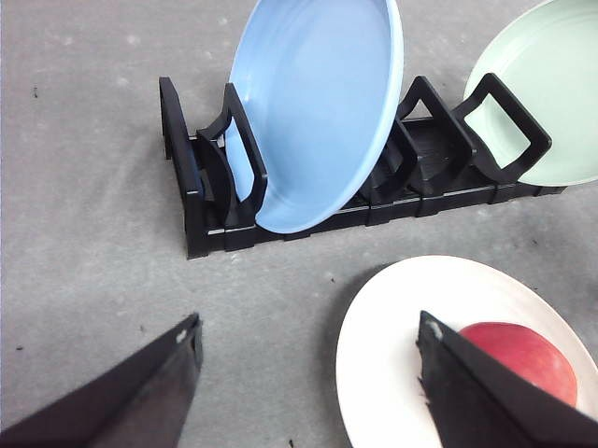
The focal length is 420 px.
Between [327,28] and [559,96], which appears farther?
[559,96]

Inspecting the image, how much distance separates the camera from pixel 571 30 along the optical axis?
0.434 metres

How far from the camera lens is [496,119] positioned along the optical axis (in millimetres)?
458

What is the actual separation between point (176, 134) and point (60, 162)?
13.2cm

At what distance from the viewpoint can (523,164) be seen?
0.416 metres

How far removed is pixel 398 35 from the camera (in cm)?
24.5

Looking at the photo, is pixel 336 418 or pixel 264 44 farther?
pixel 264 44

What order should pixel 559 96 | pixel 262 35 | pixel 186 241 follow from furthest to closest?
pixel 559 96 → pixel 262 35 → pixel 186 241

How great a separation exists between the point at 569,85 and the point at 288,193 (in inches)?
12.47

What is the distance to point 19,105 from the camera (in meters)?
0.387

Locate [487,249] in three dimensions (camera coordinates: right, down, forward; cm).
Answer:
(16.7, 2.5, 40.3)

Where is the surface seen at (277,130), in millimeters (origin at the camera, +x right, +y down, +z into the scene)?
(-29, -80, 362)

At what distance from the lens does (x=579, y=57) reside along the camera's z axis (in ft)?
1.407

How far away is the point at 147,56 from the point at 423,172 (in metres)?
0.322

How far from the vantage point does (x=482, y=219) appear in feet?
1.395

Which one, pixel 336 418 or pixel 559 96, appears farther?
pixel 559 96

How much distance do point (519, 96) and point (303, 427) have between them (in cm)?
39.9

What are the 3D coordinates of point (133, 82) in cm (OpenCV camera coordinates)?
(-18.2, -14.4, 43.7)

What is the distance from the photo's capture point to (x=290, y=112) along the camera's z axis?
34.9 centimetres

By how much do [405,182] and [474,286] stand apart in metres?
0.103

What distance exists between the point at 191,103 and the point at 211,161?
103mm

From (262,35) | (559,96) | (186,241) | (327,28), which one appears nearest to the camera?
(327,28)

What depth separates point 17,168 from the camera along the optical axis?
0.348 metres
